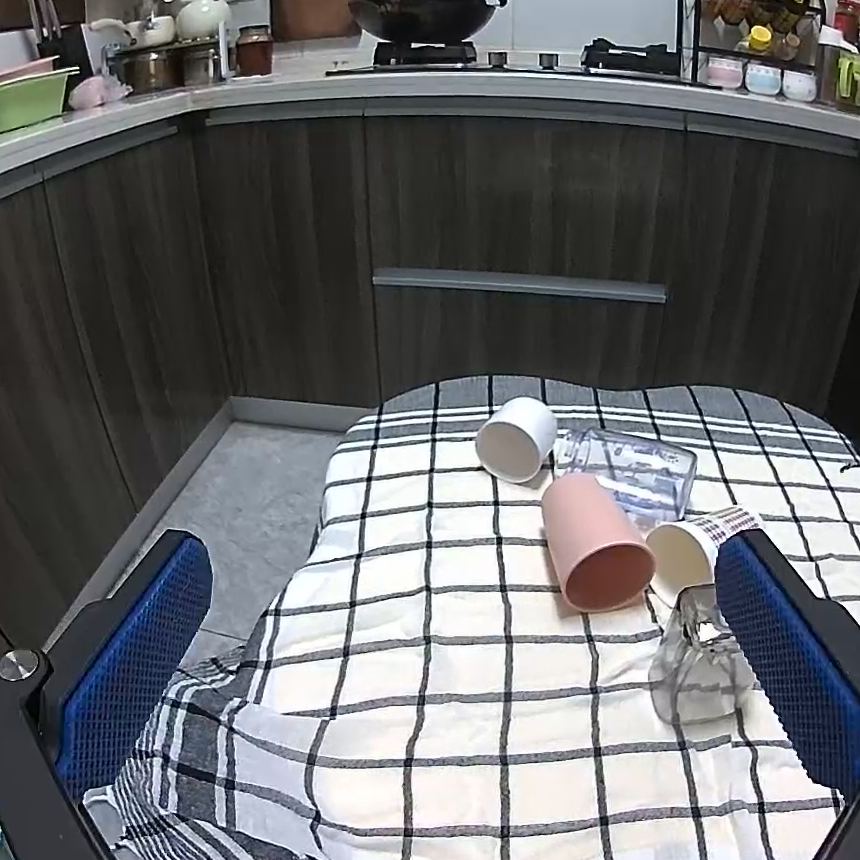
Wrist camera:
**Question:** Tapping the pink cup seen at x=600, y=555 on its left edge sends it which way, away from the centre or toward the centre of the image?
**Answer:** Away from the centre

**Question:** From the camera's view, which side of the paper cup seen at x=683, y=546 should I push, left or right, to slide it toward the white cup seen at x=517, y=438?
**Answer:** Right

